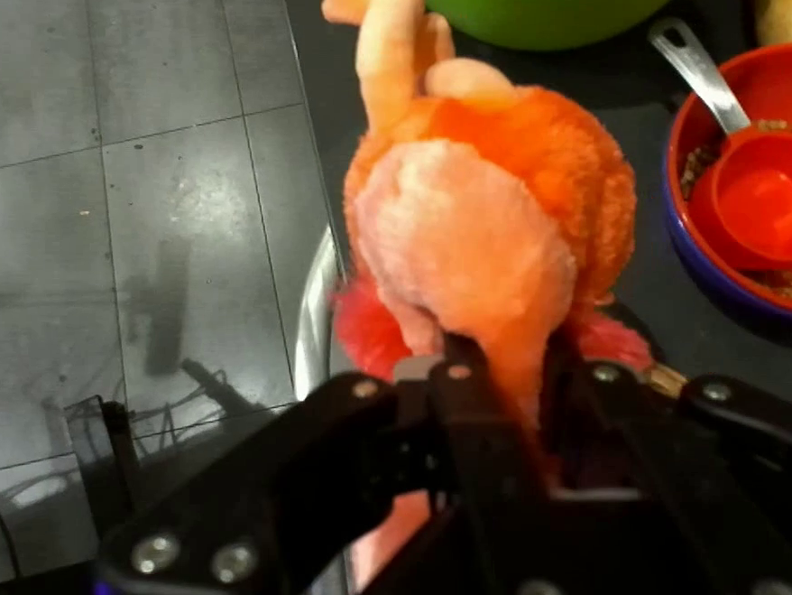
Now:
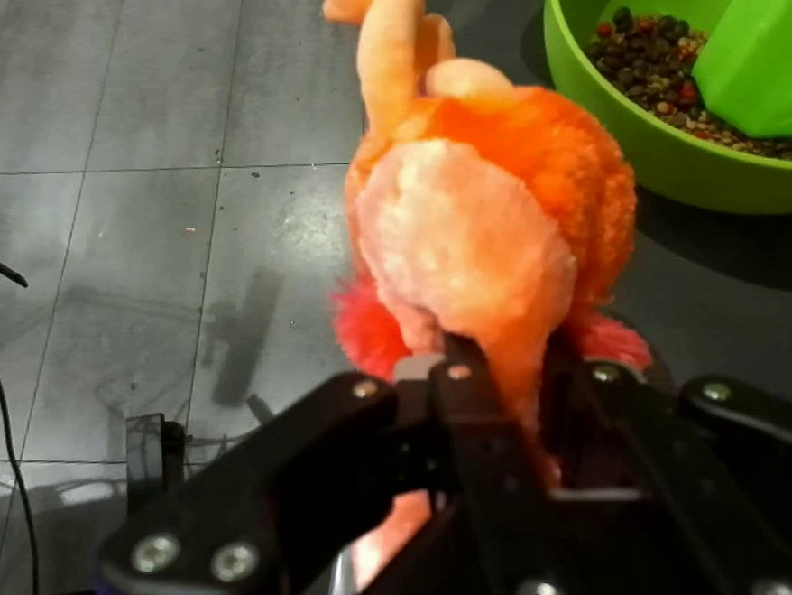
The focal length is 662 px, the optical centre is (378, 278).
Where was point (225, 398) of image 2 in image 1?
[159, 368]
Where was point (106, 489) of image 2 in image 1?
[59, 482]
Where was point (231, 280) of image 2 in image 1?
[138, 254]
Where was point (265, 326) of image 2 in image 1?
[183, 292]
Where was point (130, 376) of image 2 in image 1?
[57, 369]
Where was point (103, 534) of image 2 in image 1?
[66, 525]
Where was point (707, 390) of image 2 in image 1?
on the gripper
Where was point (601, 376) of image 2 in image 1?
on the gripper
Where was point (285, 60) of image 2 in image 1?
[143, 27]
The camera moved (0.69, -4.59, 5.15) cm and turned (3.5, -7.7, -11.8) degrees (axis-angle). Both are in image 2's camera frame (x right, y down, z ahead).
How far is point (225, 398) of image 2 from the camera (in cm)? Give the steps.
In image 1: (159, 368)
Lens distortion: small
With the camera's turn undone = (159, 368) rotated by (-3.5, 7.7, 11.8) degrees = (235, 369)
Disparity in y = 369 − 398 = -29 px
Pixels from centre = 369 − 278 = 91 px
Depth = (focal length × move down − pixels from centre × move ahead) / disparity = (662 × (-4.59) − 91 × 5.15) / (-29) = (-3038.58 − 468.65) / (-29) = -3507.23 / (-29) = 120.9 cm
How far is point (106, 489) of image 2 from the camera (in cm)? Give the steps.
In image 1: (59, 482)
Lens distortion: small
With the camera's turn undone = (59, 482) rotated by (-3.5, 7.7, 11.8) degrees = (121, 455)
Disparity in y = 455 − 489 = -34 px
Pixels from centre = 455 − 278 = 177 px
Depth = (focal length × move down − pixels from centre × move ahead) / disparity = (662 × (-4.59) − 177 × 5.15) / (-34) = (-3038.58 − 911.55) / (-34) = -3950.13 / (-34) = 116.2 cm
